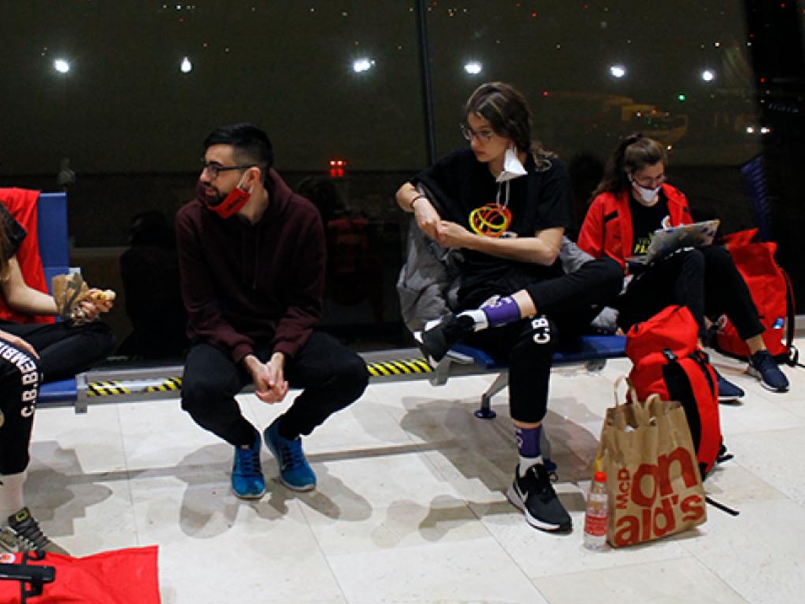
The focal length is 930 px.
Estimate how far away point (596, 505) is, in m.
2.73
